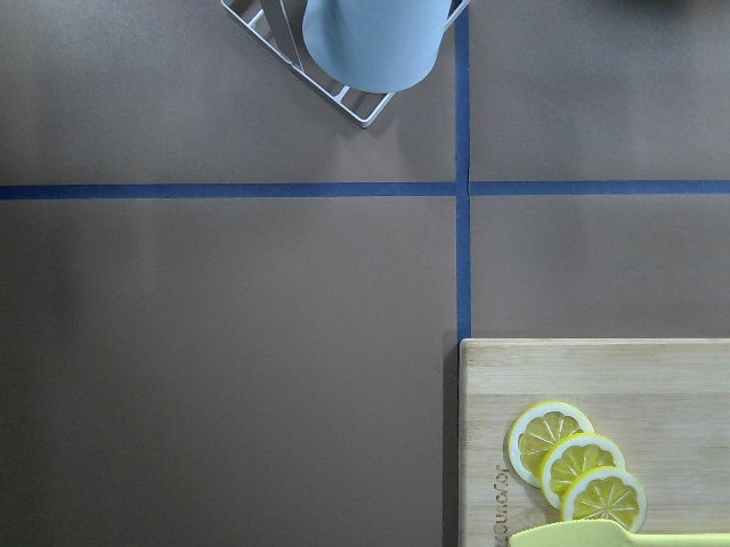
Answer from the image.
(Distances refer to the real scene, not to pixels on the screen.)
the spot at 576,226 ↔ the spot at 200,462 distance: 31.2 cm
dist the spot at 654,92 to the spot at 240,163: 29.7 cm
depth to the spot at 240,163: 37.3 cm
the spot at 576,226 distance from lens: 37.4 cm
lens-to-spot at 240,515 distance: 37.2 cm
